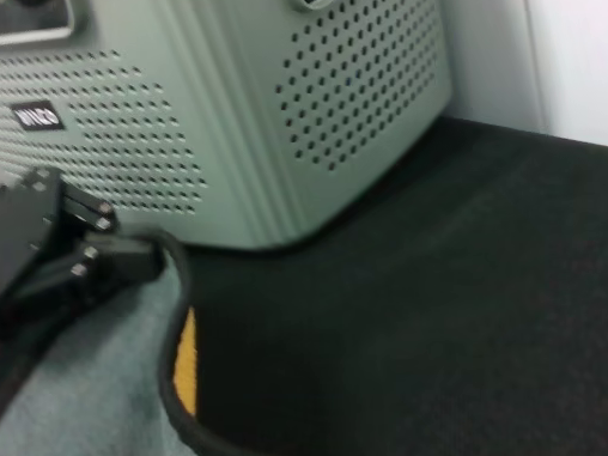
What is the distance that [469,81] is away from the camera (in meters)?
0.534

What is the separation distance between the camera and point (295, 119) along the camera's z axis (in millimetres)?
400

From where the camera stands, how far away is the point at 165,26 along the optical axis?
1.160 ft

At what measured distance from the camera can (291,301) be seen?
392 mm

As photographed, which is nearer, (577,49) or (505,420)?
(505,420)

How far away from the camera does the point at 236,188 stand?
0.412 metres

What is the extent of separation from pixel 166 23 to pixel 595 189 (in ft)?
0.799

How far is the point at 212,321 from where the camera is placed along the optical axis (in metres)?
0.397

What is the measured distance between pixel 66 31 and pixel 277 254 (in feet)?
0.551

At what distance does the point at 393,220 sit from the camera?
43.0 cm

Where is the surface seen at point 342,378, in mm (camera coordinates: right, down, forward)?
(18, 69, 330)

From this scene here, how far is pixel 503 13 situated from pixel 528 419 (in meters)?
0.298

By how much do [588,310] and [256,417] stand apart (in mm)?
155

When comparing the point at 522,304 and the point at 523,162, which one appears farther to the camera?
the point at 523,162

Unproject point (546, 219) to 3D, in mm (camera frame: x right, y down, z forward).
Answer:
(130, -5, 386)

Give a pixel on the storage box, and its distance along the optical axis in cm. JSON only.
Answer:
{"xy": [237, 91], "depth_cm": 37.3}

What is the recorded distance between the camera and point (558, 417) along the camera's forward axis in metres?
0.278

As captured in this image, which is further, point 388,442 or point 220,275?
point 220,275
